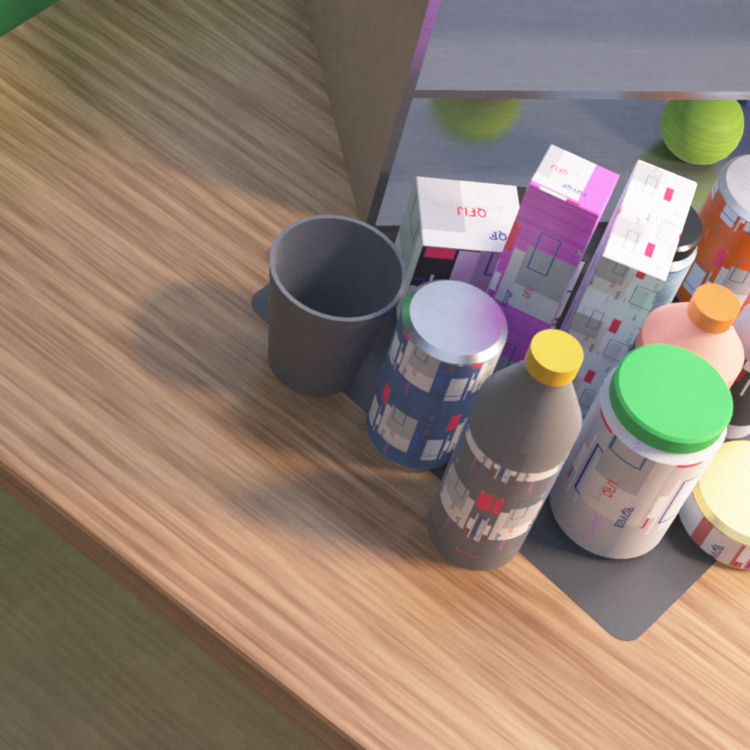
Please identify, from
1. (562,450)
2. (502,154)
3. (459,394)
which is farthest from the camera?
(502,154)

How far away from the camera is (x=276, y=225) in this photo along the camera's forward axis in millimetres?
1162

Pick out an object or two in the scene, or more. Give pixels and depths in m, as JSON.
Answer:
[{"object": "box", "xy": [547, 246], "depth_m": 0.980}, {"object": "jar", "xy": [641, 450], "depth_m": 0.953}]

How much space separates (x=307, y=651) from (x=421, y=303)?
0.219m

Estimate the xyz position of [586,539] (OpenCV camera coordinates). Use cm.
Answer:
(13.5, 10.5, 103.0)

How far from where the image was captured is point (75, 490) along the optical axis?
0.997 meters

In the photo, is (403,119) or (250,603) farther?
(403,119)

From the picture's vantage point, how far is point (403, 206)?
118.7cm

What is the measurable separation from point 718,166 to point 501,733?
21.14 inches

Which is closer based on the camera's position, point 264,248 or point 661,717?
point 661,717

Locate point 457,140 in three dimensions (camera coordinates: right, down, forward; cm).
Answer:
(6.4, -18.0, 124.1)

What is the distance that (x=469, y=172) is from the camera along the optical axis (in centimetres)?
122.2

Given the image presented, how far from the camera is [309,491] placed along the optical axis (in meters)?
1.030

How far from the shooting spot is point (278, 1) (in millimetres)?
1310

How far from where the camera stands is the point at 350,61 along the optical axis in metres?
1.186

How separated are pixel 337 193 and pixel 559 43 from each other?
19.6 cm

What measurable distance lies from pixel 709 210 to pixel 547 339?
0.293 metres

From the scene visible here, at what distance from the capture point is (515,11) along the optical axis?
3.725ft
